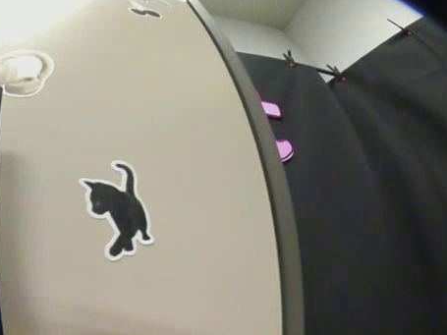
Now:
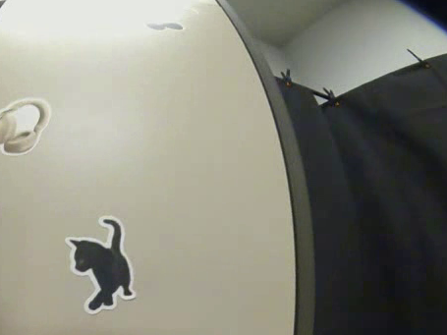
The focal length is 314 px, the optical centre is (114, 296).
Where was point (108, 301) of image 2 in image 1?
[128, 246]
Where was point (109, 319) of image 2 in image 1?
[132, 265]
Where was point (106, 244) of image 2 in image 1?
[120, 187]
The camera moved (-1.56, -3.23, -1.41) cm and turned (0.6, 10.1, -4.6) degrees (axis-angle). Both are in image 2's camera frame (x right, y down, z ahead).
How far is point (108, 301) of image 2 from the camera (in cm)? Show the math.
Match in image 1: (128, 246)
Lens distortion: too large to triangulate
Estimated depth ≈ 17.8 cm
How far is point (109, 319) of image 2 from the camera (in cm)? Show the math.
Match in image 1: (132, 265)
Lens distortion: too large to triangulate
Estimated depth ≈ 17.9 cm
